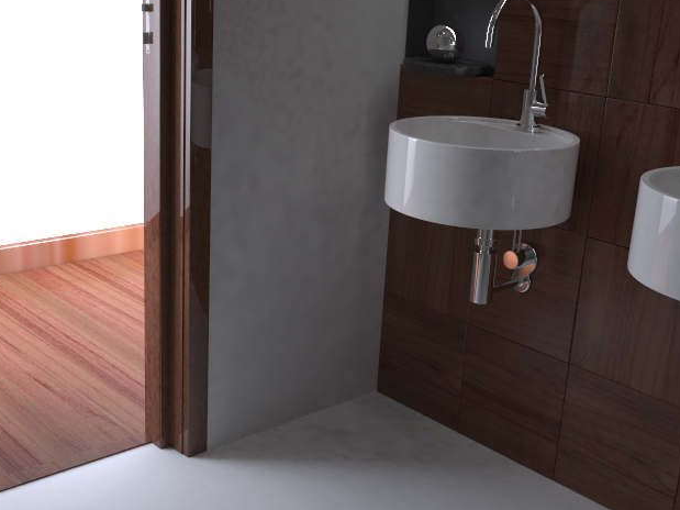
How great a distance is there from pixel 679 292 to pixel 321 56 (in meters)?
1.12

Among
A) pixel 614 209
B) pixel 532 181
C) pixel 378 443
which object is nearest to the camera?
pixel 532 181

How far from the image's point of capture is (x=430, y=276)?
2.64m

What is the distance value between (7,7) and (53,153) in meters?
0.56

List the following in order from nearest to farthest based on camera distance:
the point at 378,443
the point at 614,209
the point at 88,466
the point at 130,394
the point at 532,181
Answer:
the point at 532,181
the point at 614,209
the point at 88,466
the point at 378,443
the point at 130,394

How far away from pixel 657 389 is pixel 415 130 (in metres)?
0.80

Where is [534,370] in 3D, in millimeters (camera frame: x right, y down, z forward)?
(481, 287, 2422)

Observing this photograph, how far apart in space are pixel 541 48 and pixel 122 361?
5.14 ft

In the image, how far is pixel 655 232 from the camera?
168cm

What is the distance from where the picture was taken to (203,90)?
219cm

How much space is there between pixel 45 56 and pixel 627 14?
7.46ft

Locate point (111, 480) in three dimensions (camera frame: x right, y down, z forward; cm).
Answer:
(-55, 54, 231)

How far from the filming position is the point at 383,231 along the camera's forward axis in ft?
8.91

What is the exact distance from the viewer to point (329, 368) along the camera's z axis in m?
2.71

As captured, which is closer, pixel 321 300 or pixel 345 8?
pixel 345 8

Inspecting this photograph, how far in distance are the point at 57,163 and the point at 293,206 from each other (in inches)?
63.2

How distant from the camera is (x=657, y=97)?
206 centimetres

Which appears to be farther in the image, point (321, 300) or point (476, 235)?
point (321, 300)

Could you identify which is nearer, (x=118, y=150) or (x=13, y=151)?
(x=13, y=151)

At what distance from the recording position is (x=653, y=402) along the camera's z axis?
2.19 meters

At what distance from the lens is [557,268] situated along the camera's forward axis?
2.32 metres

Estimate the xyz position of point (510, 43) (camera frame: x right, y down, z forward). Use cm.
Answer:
(40, -50, 232)

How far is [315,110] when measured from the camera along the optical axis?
243 cm
